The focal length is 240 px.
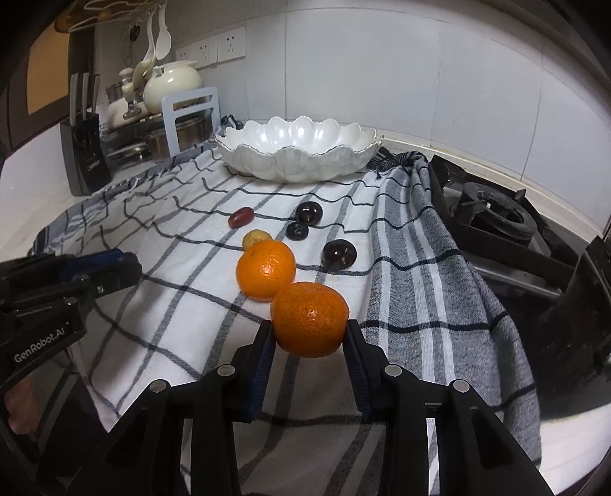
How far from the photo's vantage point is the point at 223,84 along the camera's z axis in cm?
45.5

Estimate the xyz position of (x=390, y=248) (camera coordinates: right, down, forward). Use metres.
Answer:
(0.072, -0.013, 0.201)

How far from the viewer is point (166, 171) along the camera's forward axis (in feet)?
1.292

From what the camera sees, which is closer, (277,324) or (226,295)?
(277,324)

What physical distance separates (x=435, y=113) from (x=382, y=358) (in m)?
0.506

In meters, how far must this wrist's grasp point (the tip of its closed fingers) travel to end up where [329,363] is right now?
0.030

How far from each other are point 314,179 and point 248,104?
36.8 cm

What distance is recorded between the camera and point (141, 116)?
0.426m

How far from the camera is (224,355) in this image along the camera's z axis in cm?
14.0

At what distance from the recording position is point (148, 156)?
0.546 meters

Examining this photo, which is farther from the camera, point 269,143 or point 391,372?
point 269,143

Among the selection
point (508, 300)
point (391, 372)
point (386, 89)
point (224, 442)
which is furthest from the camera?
point (386, 89)

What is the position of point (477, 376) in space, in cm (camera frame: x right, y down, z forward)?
(10.9, 7.4, 11.0)

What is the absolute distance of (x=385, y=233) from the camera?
0.218m

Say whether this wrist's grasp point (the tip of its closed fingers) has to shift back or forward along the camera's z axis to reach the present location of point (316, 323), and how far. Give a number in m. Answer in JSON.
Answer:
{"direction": "back", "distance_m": 0.030}

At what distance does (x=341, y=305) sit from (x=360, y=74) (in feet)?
1.620

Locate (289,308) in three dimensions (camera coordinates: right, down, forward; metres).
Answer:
(-0.009, 0.021, 0.104)

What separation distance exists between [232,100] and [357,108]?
0.322 m

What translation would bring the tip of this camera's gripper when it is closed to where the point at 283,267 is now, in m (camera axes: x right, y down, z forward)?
(-0.018, -0.033, 0.029)

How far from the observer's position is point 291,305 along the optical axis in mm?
104

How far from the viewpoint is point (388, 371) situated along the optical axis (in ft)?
0.234

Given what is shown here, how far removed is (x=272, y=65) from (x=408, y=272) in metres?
0.538

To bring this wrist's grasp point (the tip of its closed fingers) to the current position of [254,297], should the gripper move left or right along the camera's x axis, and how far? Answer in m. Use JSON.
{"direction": "left", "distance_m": 0.039}

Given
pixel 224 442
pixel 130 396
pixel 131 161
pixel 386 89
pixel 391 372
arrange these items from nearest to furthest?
1. pixel 224 442
2. pixel 391 372
3. pixel 130 396
4. pixel 386 89
5. pixel 131 161

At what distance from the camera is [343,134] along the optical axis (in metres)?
0.431

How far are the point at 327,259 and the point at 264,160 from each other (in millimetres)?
164

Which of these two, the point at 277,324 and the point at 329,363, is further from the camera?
the point at 329,363
